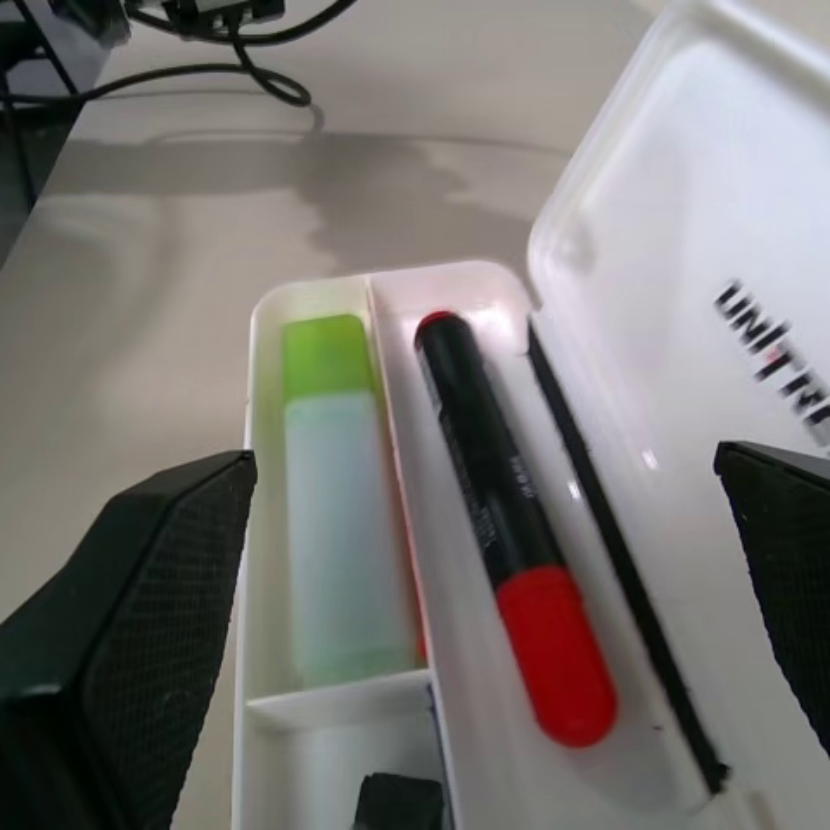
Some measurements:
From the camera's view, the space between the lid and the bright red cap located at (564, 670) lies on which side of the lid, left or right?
Left.

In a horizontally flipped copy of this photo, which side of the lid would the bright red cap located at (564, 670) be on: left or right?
Right.

